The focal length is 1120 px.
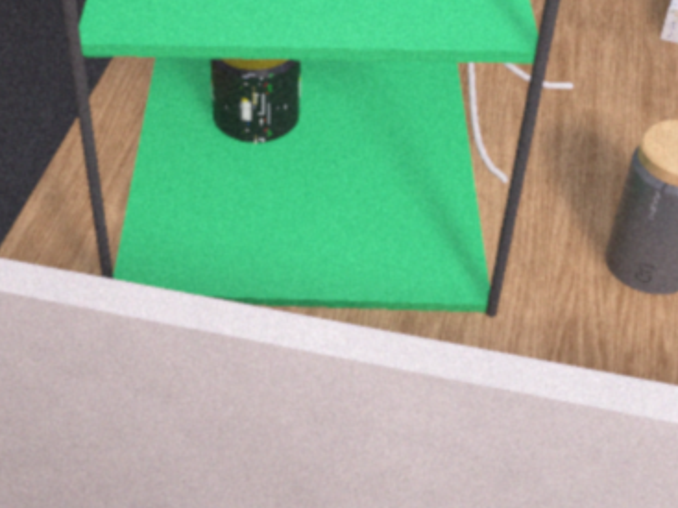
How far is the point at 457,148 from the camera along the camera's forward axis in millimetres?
1073

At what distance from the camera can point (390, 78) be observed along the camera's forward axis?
114.7 centimetres

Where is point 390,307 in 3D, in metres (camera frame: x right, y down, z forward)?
(0.042, 0.044, 0.938)

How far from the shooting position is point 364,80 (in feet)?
3.751

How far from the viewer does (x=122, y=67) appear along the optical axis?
3.810 ft

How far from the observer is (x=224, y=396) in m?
0.551

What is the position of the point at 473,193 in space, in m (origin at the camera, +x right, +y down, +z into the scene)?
(0.121, -0.056, 1.030)

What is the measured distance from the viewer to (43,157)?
2.372 m

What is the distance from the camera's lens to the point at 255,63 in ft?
3.271

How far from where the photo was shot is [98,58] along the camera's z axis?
2.633 m

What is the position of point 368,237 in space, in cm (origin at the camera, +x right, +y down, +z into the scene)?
(2.5, -1.5, 98.4)

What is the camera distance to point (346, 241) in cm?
98.0
